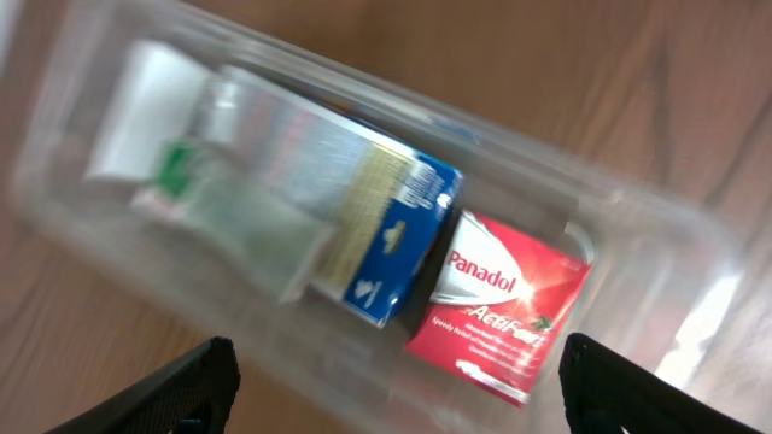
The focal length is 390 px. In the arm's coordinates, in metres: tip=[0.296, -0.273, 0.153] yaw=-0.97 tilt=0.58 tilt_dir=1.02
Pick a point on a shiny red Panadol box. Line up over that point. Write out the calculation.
Shiny red Panadol box: pixel (510, 282)
Where the gripper would land: (444, 294)
Offset right in the picture ≈ 0.034 m
Offset up in the picture ≈ 0.007 m
Picture right, in the arm's axes = (cos(yaw), sin(yaw)) = (cos(-0.97), sin(-0.97)) = (0.565, -0.825)
Picture up, in the arm's axes = (-sin(yaw), cos(yaw)) = (0.825, 0.565)
Move = offset right · picture right + offset up · picture up = 0.034 · (0.565, -0.825) + 0.007 · (0.825, 0.565) = (0.025, -0.024) m
Goal = tip + move = (0.296, -0.273) + (0.025, -0.024) = (0.321, -0.297) m
Distance to move = √(0.025² + (-0.024)²) = 0.035 m
Already lined up (within 0.02 m)? 0.035 ≥ 0.02, so no
